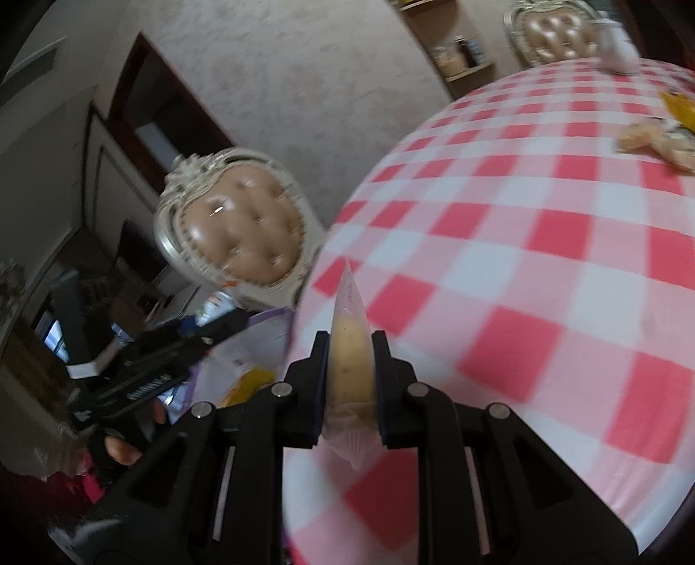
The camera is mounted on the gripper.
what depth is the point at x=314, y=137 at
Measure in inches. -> Around 43.1 in.
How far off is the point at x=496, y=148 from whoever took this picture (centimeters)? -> Estimated at 30.5 cm.
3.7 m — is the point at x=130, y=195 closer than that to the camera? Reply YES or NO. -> YES
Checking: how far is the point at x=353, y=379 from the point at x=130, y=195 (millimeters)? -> About 2648 mm, straight-line.
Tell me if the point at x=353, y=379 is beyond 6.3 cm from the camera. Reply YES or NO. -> YES
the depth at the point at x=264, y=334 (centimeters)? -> It's roughly 39.9 cm from the lens.
